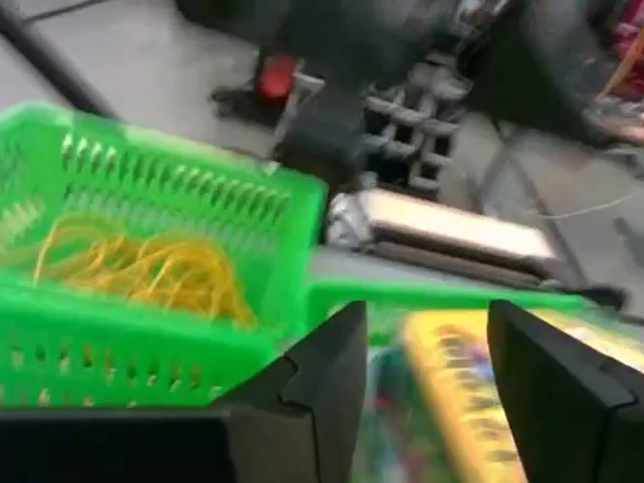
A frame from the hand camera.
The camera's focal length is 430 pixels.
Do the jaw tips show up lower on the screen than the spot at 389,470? No
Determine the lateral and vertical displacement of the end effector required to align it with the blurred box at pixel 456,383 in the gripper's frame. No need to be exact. 0.01 meters right, then 0.04 meters down
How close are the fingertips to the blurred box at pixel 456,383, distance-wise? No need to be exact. Approx. 0.05 meters
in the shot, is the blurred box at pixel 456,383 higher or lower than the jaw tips Lower
